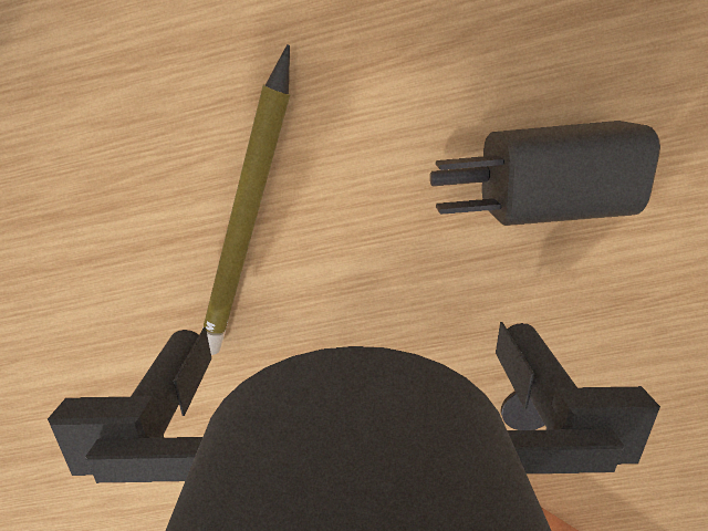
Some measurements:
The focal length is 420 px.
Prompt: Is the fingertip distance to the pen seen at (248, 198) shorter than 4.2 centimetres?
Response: no

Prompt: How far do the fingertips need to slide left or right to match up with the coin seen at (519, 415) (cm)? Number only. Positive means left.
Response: -7.1

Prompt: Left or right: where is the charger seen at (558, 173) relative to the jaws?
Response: right

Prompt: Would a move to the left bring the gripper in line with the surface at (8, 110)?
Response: yes

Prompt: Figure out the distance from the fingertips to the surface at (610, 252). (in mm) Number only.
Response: 96

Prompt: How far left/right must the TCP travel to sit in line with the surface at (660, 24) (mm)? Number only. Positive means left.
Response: -88

